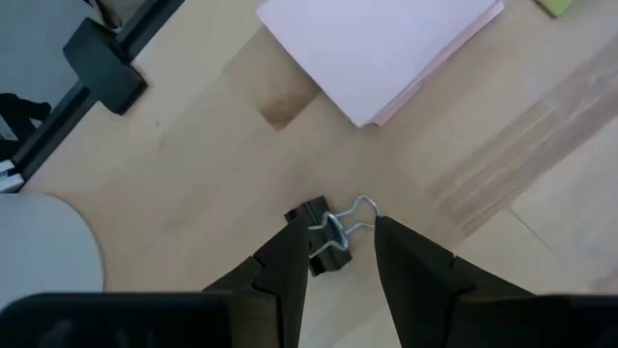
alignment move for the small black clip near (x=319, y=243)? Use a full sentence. The horizontal and vertical correction to target the small black clip near (x=319, y=243) is 0.7 centimetres to the left and 2.6 centimetres down.
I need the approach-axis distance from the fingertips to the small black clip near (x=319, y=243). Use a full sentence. Depth-wise, along the approach, the small black clip near (x=319, y=243) lies in front of the fingers by 3.0 centimetres.
